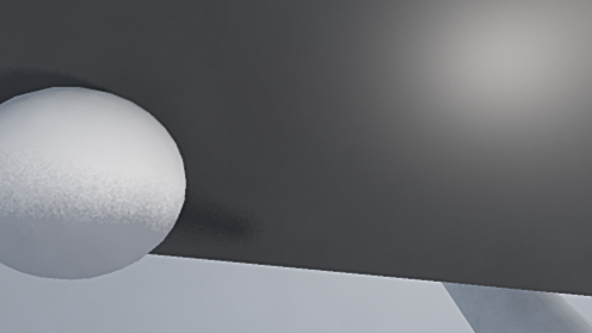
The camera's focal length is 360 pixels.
Q: I'd like the distance from the camera to the ball at (67, 183). A rough figure will do. Reply in plain English.
A: Around 10 cm.
Q: I'd like the distance from the camera to the surface at (457, 109). A rough figure will do. Reply in plain English.
A: Around 17 cm.
Q: I'd like the distance from the camera to the surface at (452, 326). A rough figure will do. Reply in plain English.
A: Around 135 cm.
Q: I'd like the distance from the camera to the surface at (199, 295). A rough figure will do. Reply in plain English.
A: Around 122 cm.
Q: I'd like the distance from the camera to the surface at (277, 84). A rough figure will do. Reply in plain English.
A: Around 16 cm.
Q: I'd like the distance from the camera to the surface at (184, 57). A rough figure will do. Reply in plain English.
A: Around 15 cm.
Q: Say the depth of the surface at (106, 106). A rough figure will do. Reply in plain English.
A: Looks like 12 cm.
